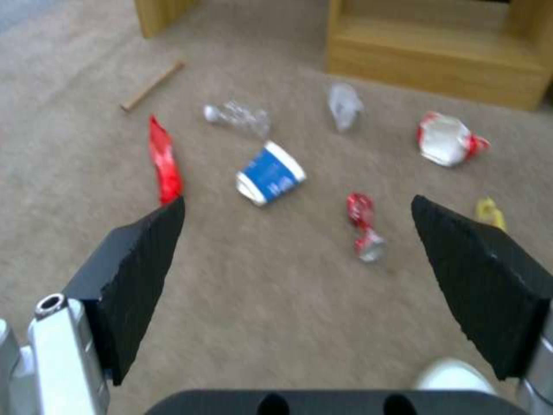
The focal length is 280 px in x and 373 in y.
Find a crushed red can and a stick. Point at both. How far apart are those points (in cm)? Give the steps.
Crushed red can: pixel (369, 244), depth ≈ 47.2 cm
Stick: pixel (179, 64), depth ≈ 90.1 cm
Difference across the image ≈ 62.3 cm
Depth difference = 90.1 - 47.2 = 42.9 cm
Distance = sqrt(difference across the image^2 + depth difference^2) = sqrt(62.3^2 + 42.9^2) = 75.6 cm
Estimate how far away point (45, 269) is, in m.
0.499
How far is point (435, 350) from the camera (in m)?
0.418
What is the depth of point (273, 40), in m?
1.006
